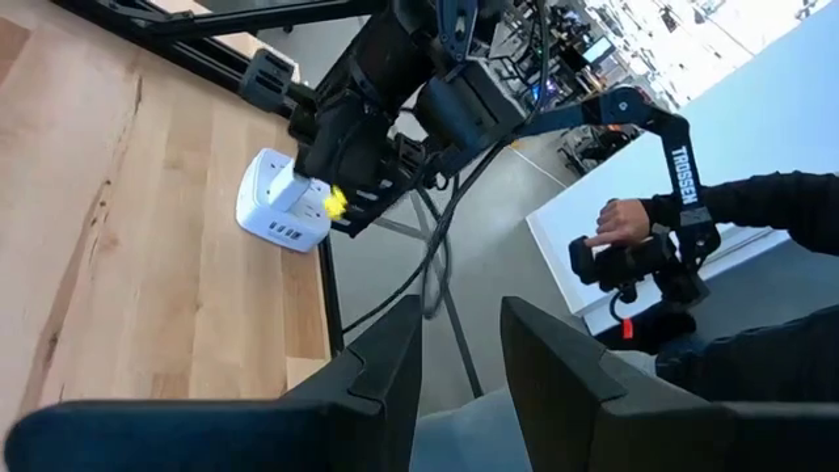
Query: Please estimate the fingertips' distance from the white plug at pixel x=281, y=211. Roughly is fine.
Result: 39 cm in a straight line.
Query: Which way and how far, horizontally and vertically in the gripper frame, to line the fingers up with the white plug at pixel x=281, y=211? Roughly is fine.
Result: It's 17 cm to the left and 7 cm down in the gripper's frame.
